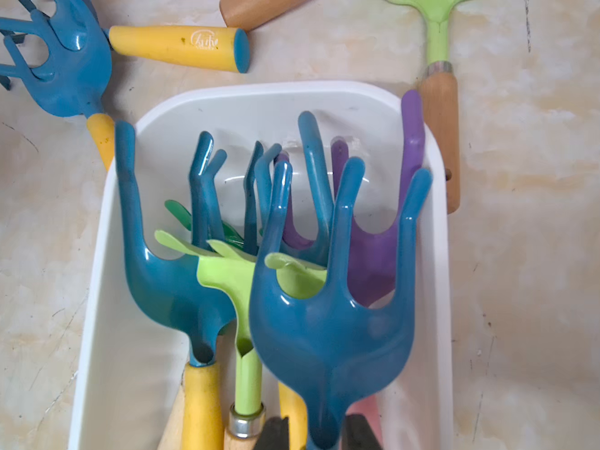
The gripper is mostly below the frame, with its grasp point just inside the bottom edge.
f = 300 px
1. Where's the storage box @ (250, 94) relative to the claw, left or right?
Left.
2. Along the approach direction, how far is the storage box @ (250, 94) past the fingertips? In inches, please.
4.4 inches.
